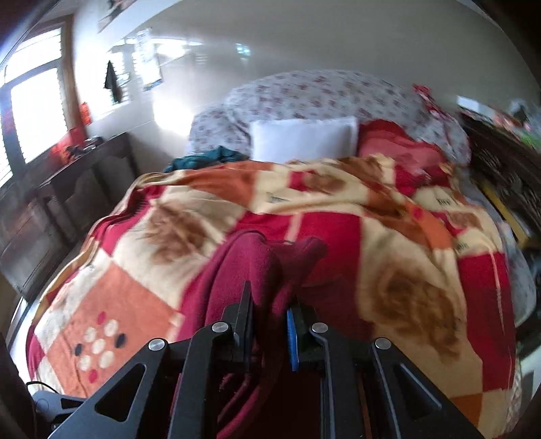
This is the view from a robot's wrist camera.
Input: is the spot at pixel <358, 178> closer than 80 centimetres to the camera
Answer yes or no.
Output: yes
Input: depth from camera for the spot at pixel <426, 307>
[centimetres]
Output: Its depth is about 24.5 centimetres.
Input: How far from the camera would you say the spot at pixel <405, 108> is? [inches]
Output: Roughly 22.0 inches.
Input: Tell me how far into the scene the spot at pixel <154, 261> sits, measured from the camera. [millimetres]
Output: That's 339 millimetres.
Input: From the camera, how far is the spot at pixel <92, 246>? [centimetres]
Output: Roughly 45.3 centimetres from the viewpoint.
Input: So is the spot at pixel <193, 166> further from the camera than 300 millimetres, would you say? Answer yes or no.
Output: yes
